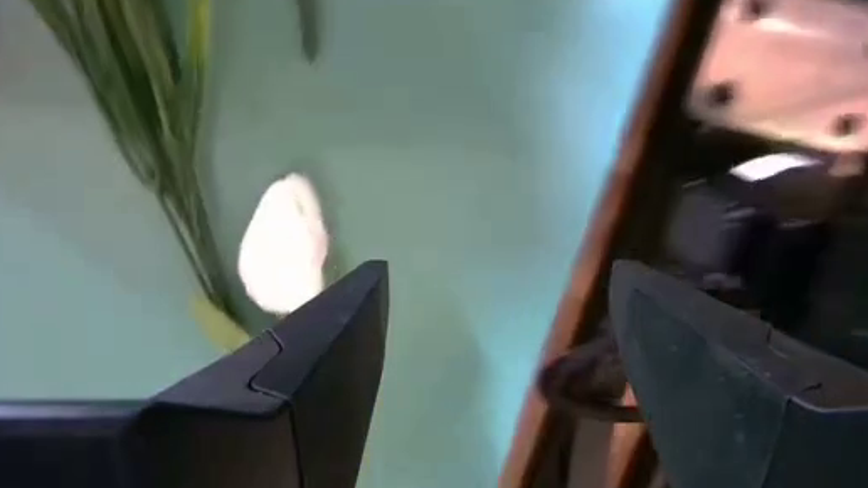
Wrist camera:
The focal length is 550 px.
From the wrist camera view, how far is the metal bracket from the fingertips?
About 16.7 cm
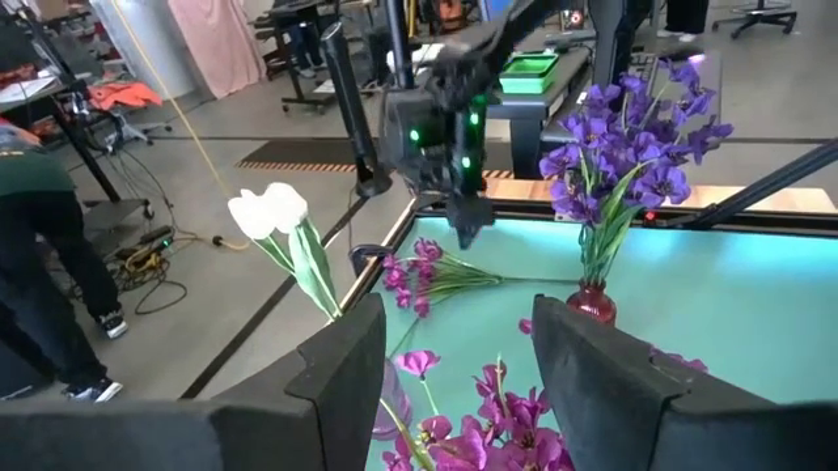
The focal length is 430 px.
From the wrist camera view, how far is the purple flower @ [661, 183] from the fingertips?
About 34.4 cm
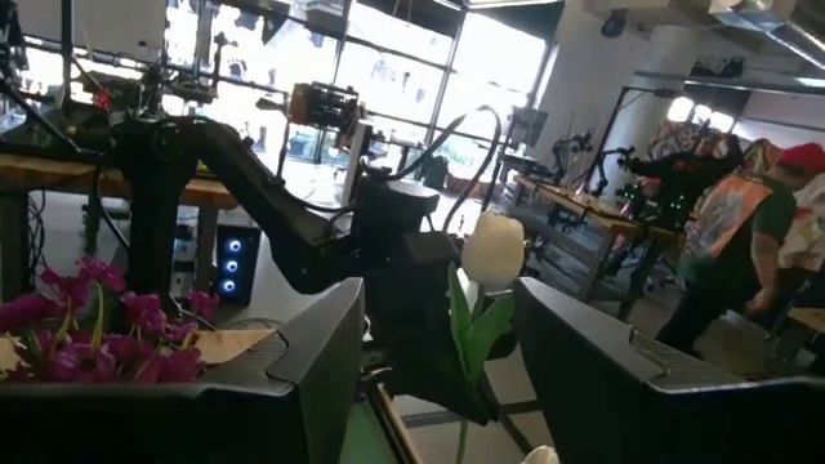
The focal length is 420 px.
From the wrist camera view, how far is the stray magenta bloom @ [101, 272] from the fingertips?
About 32.5 cm
